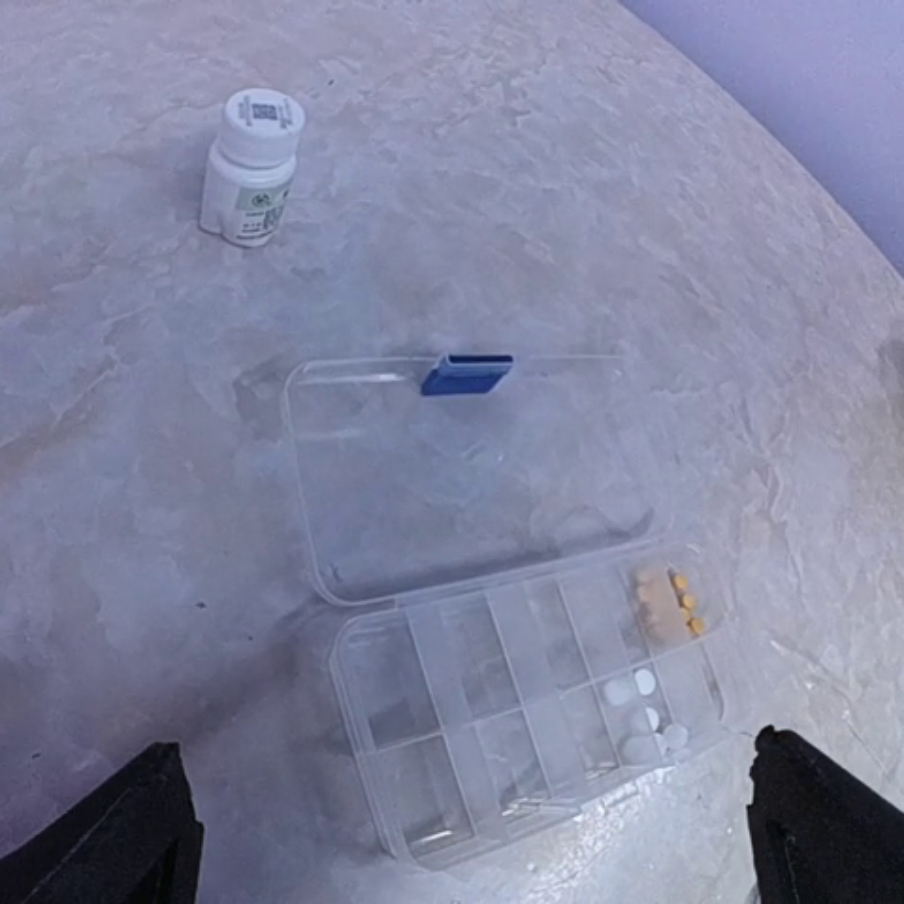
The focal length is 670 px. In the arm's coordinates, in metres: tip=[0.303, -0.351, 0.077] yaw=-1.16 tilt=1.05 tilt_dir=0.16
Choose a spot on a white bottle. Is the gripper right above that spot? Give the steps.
White bottle: pixel (249, 168)
Where the gripper would land: (360, 794)
Error right in the image: about -0.057 m
Error up in the image: about 0.164 m
Image right, in the arm's axes = (cos(yaw), sin(yaw)) = (cos(-1.16), sin(-1.16)) = (0.399, -0.917)
Image up, in the arm's axes = (-sin(yaw), cos(yaw)) = (0.917, 0.399)
Move = error right * image right + error up * image up = -0.057 * (0.399, -0.917) + 0.164 * (0.917, 0.399) = (0.128, 0.118) m
New position = tip + move = (0.303, -0.351) + (0.128, 0.118) = (0.431, -0.233) m
Distance to move = sqrt(0.128^2 + 0.118^2) = 0.174 m
Lined up (within 0.02 m)? 0.174 >= 0.02, so no
